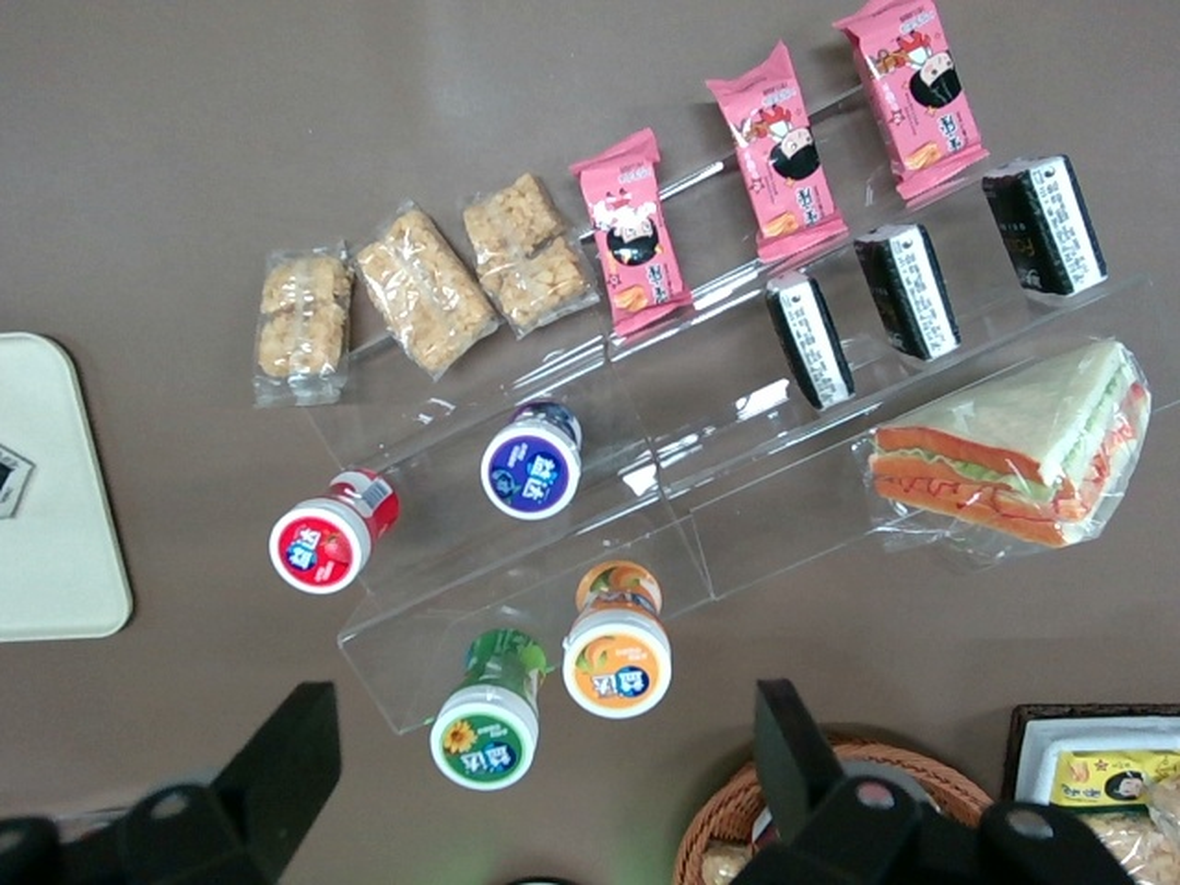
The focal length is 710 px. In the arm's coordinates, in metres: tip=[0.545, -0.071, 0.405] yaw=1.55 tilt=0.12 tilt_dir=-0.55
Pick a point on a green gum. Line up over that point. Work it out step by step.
Green gum: pixel (485, 729)
Spot straight below the gripper: (620, 389)
Error right in the picture ≈ -0.064 m
Error up in the picture ≈ -0.140 m
Picture right, in the arm's axes = (cos(yaw), sin(yaw)) = (cos(1.55), sin(1.55)) = (0.021, 1.000)
Picture up, in the arm's axes = (-sin(yaw), cos(yaw)) = (-1.000, 0.021)
Move = error right * picture right + error up * picture up = -0.064 * (0.021, 1.000) + (-0.140) * (-1.000, 0.021) = (0.139, -0.067) m
Goal = tip + move = (0.545, -0.071) + (0.139, -0.067) = (0.684, -0.138) m
Distance to move = sqrt(0.139^2 + (-0.067)^2) = 0.154 m
Lined up to begin with (within 0.02 m)? 0.154 >= 0.02, so no
